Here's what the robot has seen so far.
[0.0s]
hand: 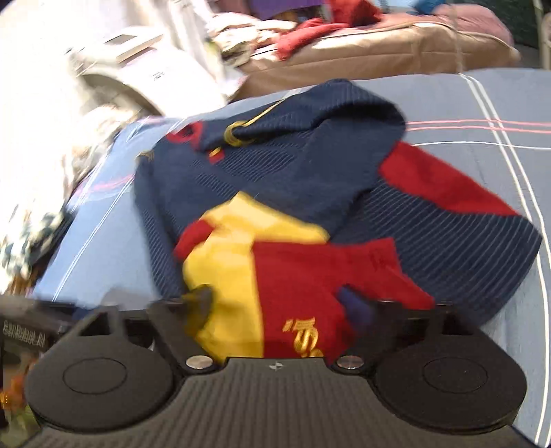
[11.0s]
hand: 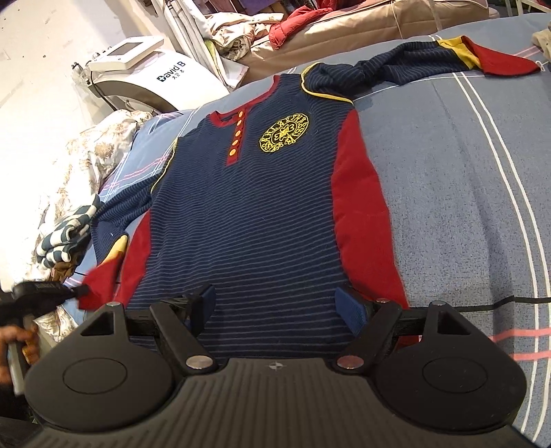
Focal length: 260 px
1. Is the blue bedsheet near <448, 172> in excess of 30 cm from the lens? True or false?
False.
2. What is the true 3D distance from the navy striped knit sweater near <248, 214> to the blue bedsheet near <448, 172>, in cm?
Roughly 19.8 cm.
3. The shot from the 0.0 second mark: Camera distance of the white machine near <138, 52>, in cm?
Roughly 76.3 cm.
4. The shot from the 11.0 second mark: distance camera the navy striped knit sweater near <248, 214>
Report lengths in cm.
Roughly 26.8 cm.
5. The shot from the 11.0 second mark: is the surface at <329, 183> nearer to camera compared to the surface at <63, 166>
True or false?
True.
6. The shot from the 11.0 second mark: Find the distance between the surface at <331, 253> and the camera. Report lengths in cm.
Roughly 18.7 cm.
